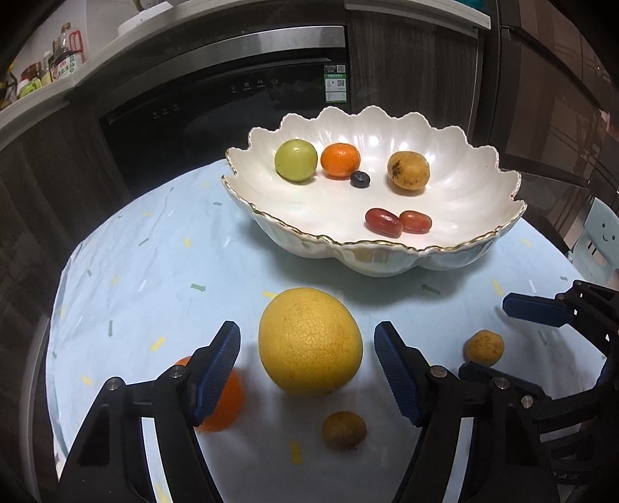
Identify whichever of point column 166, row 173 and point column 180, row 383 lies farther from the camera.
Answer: Point column 166, row 173
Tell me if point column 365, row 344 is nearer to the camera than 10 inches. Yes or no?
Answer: Yes
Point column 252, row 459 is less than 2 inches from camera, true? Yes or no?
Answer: No
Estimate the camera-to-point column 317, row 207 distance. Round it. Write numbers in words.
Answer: Nine inches
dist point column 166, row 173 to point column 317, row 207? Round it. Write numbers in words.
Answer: Nineteen inches
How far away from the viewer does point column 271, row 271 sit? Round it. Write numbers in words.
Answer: Seven inches
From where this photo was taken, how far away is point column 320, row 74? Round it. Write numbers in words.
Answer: Fourteen inches
